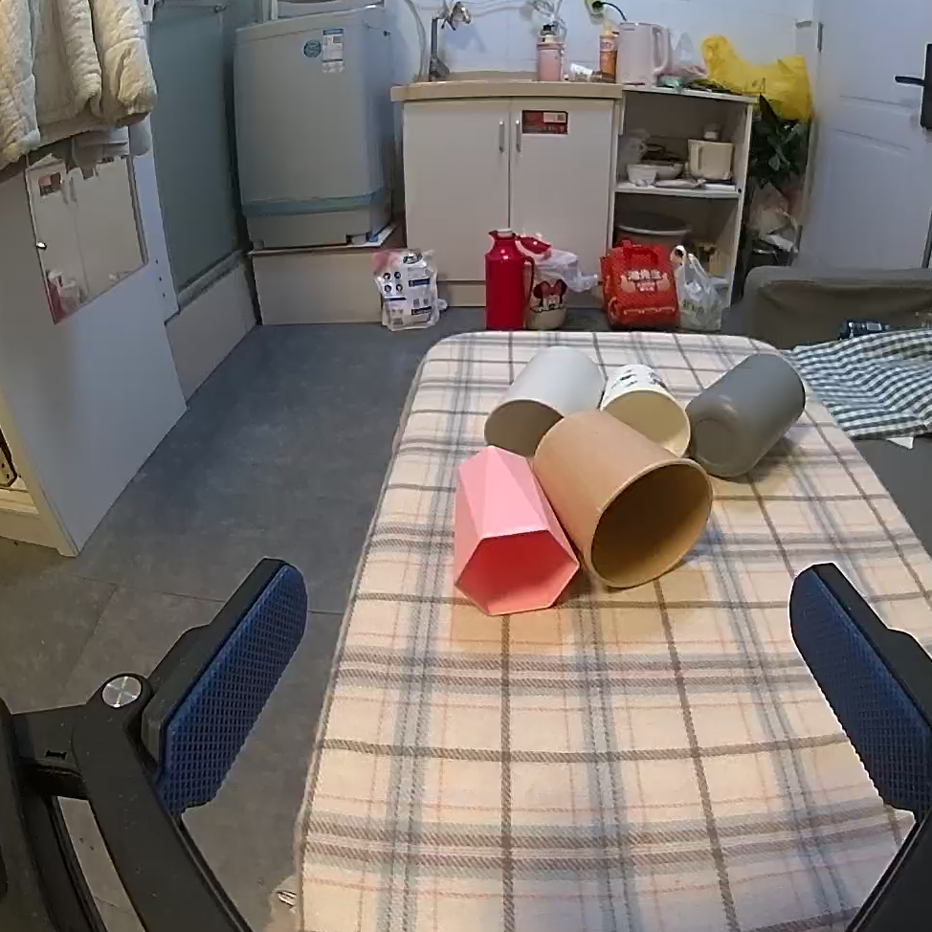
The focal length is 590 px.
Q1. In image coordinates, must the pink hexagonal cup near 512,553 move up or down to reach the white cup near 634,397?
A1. up

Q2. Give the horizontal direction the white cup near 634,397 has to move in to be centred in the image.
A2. left

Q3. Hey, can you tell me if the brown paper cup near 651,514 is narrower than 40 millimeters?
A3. No.

